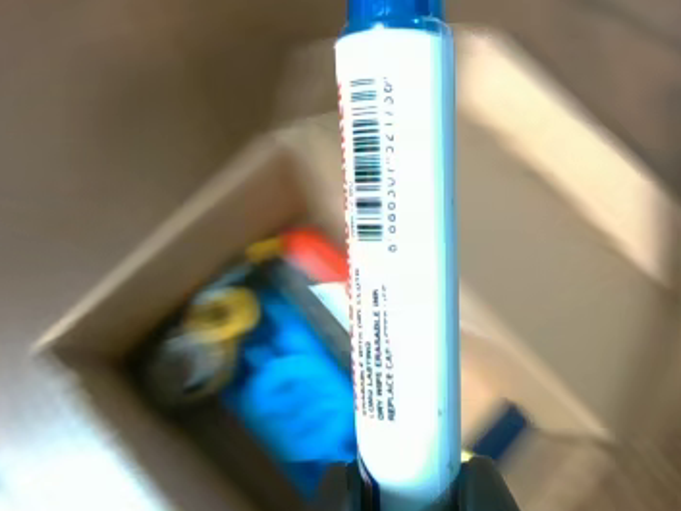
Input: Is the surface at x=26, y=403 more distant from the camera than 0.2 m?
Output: yep
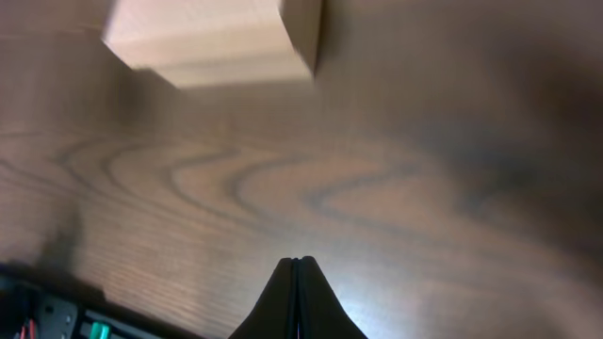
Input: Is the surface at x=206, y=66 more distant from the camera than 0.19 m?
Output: yep
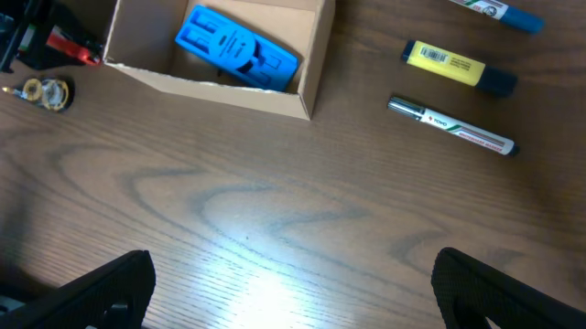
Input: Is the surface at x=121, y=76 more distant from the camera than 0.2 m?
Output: yep
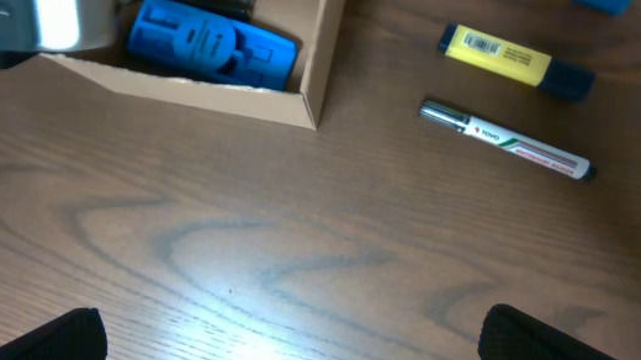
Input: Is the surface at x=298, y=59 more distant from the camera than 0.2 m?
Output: yep
